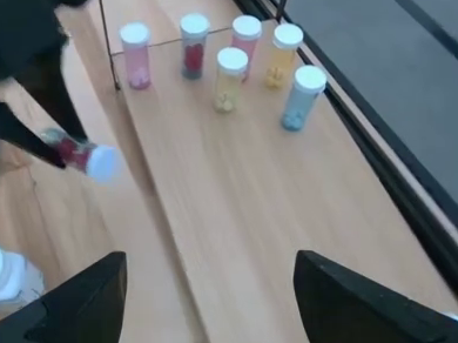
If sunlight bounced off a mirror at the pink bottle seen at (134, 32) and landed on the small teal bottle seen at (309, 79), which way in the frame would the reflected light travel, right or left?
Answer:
right
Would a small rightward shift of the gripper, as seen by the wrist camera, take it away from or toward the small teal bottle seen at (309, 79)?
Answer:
toward
